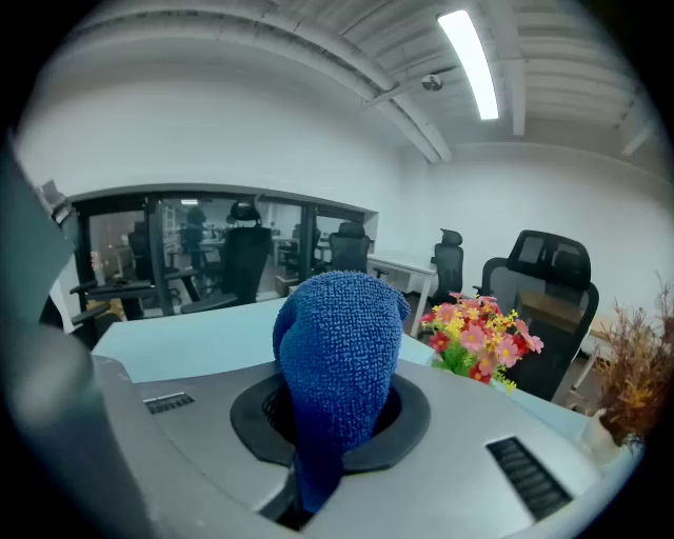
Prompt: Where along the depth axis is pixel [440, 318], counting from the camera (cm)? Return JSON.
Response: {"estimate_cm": 19.2}

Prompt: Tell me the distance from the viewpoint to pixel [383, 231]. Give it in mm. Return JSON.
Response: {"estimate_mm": 2726}

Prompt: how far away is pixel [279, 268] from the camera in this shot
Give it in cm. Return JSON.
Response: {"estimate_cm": 212.2}

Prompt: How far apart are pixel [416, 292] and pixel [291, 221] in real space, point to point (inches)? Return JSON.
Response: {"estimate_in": 110.0}

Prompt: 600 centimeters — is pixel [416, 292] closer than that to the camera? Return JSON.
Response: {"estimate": true}

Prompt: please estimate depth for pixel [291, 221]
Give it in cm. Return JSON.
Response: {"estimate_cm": 210.1}

